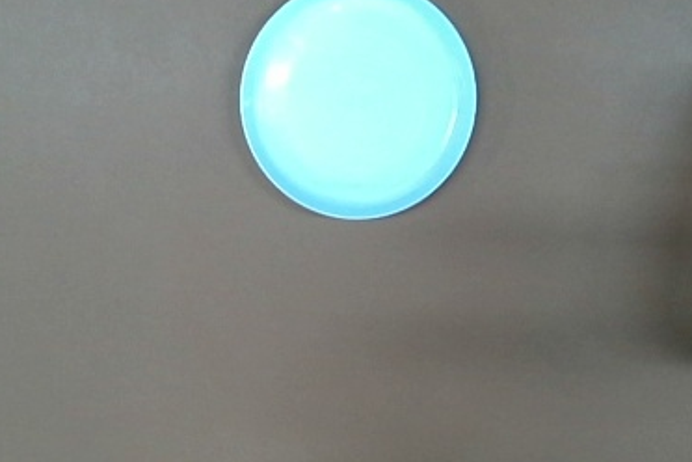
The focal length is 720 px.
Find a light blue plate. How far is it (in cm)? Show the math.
Location: (359, 88)
Edge pixels: (242, 98), (475, 98)
Size in the image = 475 - 242 = 233 px
Real size ≈ 18.5 cm
Depth = focal length * real size / size in the image = 720 * 18.5 / 233 = 57.2 cm
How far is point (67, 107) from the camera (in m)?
0.587
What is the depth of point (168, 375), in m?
0.629
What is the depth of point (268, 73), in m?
0.574
